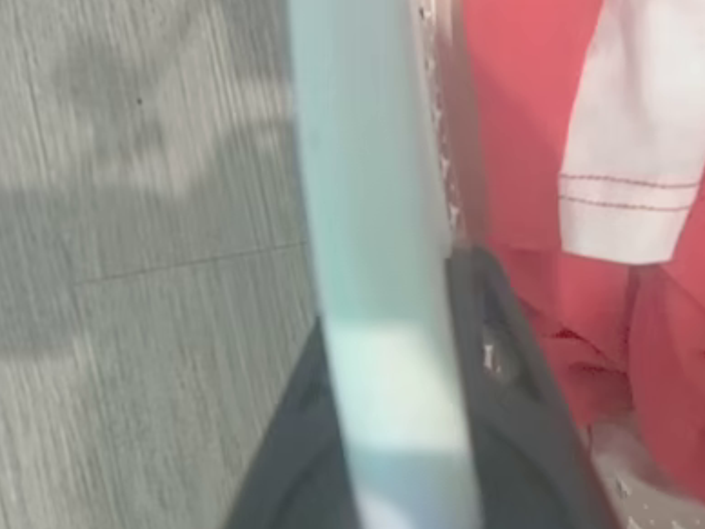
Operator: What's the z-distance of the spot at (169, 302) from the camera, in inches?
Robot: 9.9
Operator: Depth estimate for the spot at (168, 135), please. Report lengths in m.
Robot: 0.243
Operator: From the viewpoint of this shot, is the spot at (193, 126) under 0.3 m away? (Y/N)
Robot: Y
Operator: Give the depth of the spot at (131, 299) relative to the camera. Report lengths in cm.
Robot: 25.2
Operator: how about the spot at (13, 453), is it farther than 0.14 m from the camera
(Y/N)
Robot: Y
